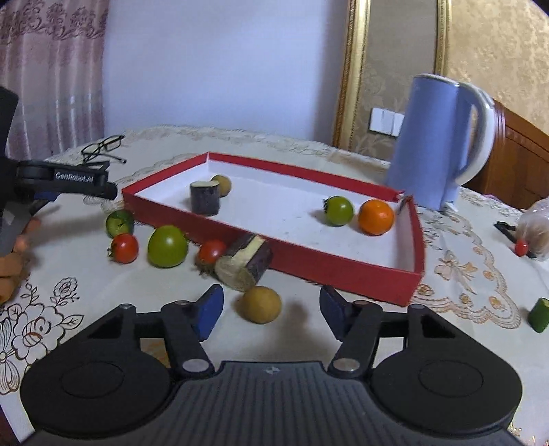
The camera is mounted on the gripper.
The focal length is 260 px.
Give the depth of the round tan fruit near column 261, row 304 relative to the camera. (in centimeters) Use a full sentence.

From where the picture was taken, the round tan fruit near column 261, row 304 is about 16 centimetres away.

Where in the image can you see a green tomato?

column 338, row 210

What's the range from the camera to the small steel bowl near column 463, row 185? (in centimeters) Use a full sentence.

I don't see any small steel bowl in this image.

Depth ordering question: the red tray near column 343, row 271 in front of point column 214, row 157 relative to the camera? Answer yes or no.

yes

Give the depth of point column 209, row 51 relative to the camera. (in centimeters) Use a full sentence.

The scene depth at point column 209, row 51 is 89 centimetres.

